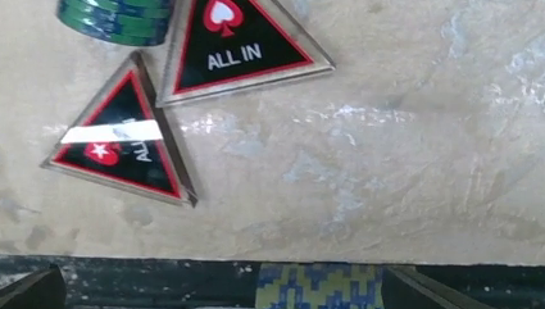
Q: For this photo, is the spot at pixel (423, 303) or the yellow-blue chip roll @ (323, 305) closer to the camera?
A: the spot at pixel (423, 303)
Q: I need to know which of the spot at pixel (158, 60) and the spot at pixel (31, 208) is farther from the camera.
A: the spot at pixel (31, 208)
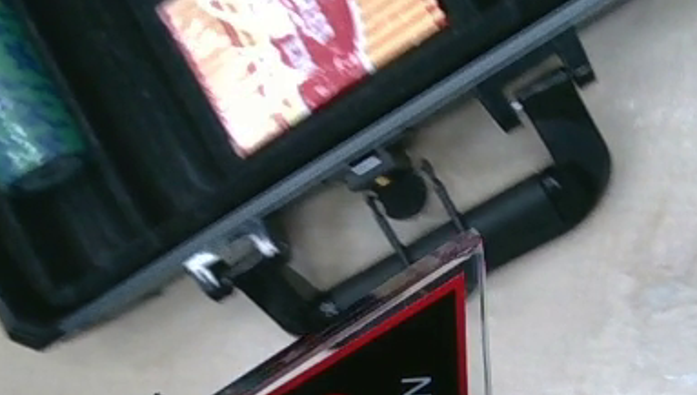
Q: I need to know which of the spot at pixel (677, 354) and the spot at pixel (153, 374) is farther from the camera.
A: the spot at pixel (153, 374)
